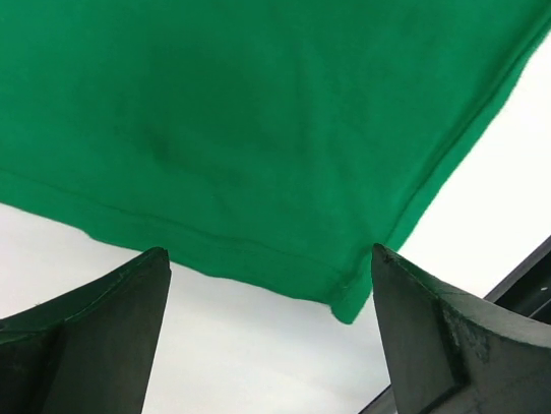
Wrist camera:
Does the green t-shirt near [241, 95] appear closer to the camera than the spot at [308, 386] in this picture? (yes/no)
Yes.
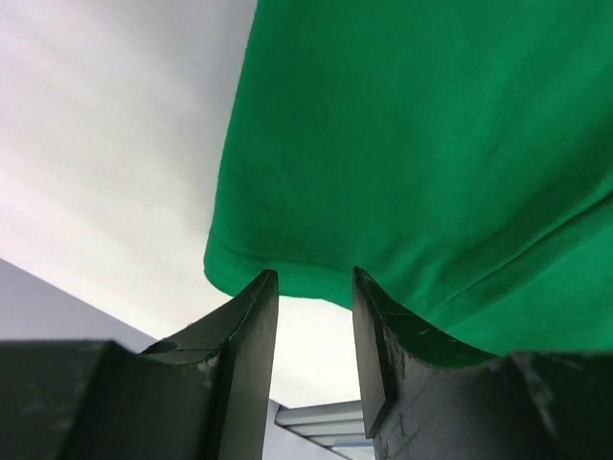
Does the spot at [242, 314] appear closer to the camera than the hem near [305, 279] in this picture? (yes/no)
Yes.
